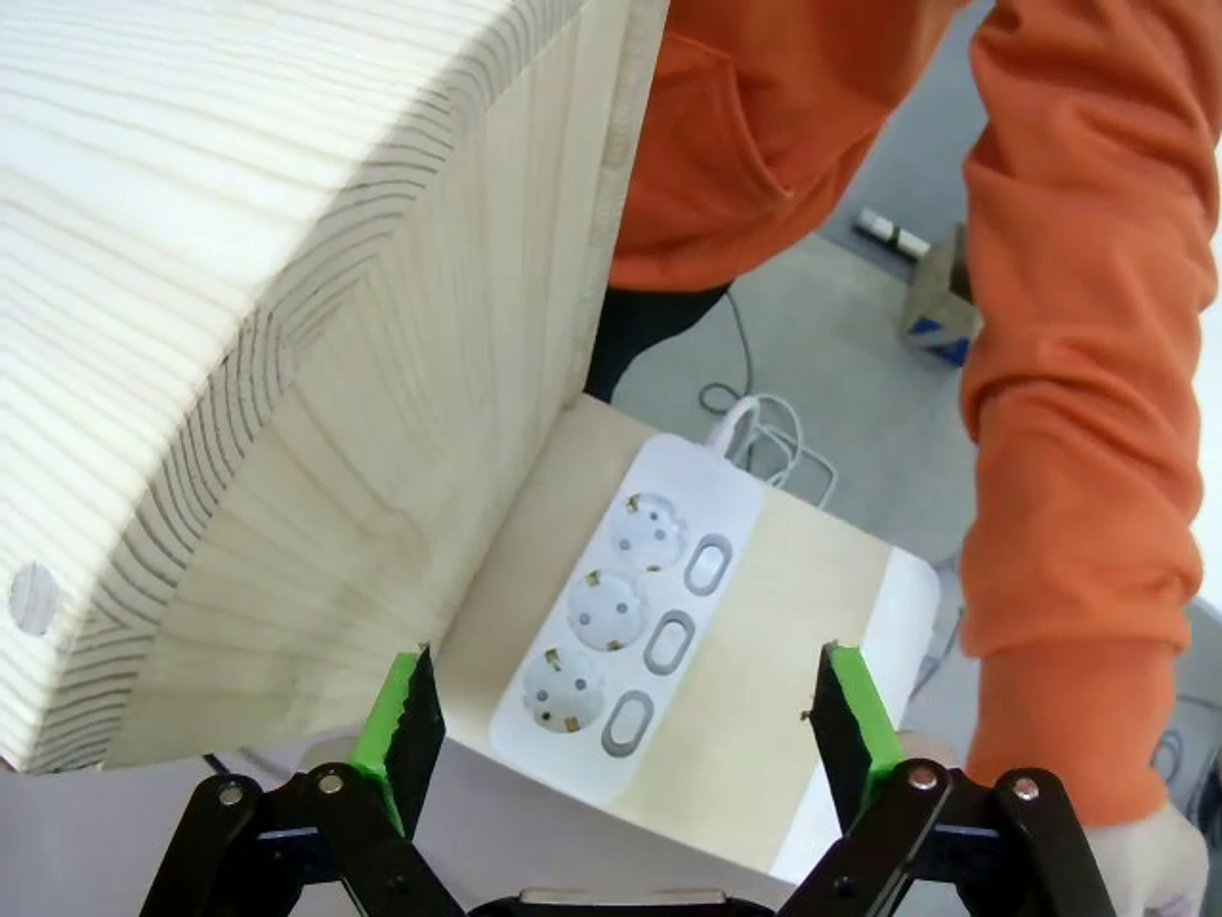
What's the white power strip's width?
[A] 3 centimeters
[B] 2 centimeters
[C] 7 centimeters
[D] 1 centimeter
[C]

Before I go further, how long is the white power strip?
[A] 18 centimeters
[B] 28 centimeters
[A]

